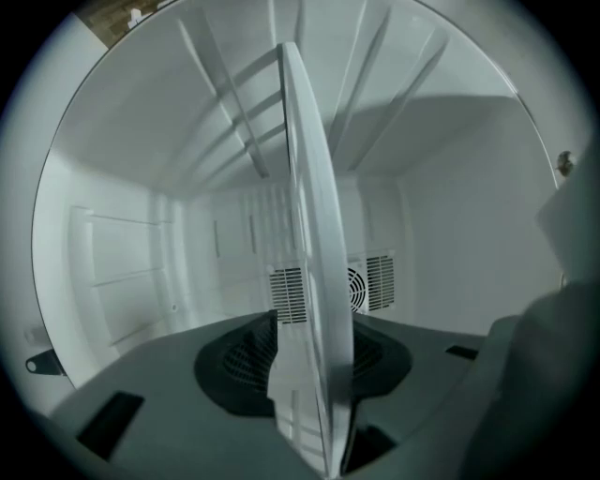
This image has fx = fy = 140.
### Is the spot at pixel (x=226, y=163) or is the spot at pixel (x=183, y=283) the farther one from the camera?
spot at pixel (x=183, y=283)

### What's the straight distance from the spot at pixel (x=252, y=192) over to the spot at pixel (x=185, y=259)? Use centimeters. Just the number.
15.8

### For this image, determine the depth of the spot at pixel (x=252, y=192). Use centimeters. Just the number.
20.6

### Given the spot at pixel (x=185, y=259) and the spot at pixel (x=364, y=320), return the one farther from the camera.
spot at pixel (x=185, y=259)

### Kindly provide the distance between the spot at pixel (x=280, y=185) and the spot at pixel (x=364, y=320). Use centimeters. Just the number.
19.9

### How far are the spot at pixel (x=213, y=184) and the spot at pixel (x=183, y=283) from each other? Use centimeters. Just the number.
16.7

